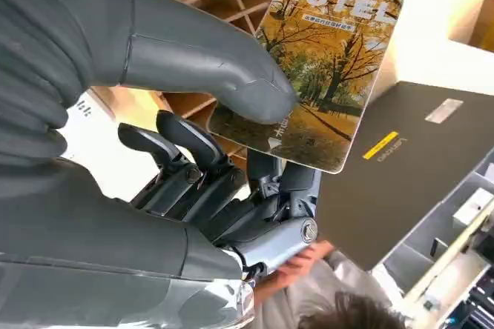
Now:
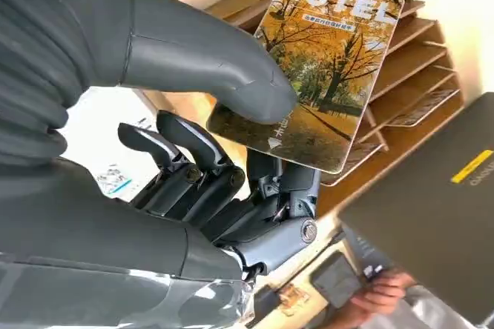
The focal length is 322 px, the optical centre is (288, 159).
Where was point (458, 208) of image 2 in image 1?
[365, 180]
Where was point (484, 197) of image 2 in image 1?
[386, 171]
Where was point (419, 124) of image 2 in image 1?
hidden
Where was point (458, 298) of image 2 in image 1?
[356, 253]
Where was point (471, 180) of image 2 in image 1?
[378, 157]
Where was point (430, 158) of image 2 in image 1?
hidden
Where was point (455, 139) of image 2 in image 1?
[371, 122]
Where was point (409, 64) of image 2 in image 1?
hidden
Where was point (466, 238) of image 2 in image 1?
[368, 205]
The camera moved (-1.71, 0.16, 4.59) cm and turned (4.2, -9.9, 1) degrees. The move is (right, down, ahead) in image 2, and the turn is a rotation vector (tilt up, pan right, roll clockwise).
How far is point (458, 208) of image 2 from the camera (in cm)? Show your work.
In image 1: (365, 180)
Lens distortion: small
Corrected for the turn = (365, 180) rotated by (-4.2, 9.9, -1) degrees = (428, 204)
Disparity in x = 428 - 458 = -30 px
Pixels from centre = 428 - 288 = 140 px
Depth = (focal length * move right - pixels from centre * move ahead) / disparity = (322 * (-1.71) - 140 * 4.59) / (-30) = (-550.62 - 642.6) / (-30) = -1193.22 / (-30) = 39.8 cm
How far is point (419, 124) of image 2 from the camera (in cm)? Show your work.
In image 1: hidden, so can't triangulate
Depth by eye ~ 30.1 cm
